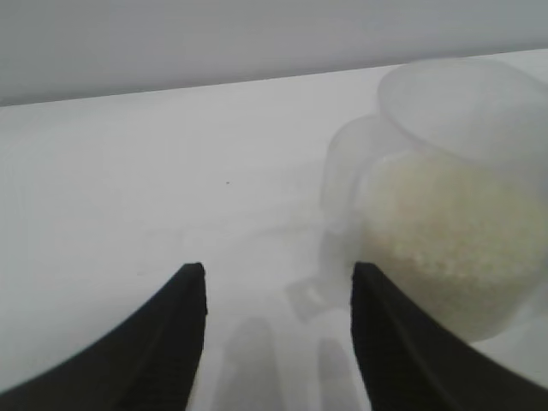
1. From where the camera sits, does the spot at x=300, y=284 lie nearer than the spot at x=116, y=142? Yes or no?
yes
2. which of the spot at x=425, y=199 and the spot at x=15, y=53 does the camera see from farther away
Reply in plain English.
The spot at x=15, y=53 is further away.
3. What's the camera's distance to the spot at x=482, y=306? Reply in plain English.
I'd estimate 14.2 cm.
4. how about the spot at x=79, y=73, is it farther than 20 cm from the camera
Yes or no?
yes
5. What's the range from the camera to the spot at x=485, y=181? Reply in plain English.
Approximately 15.5 cm.
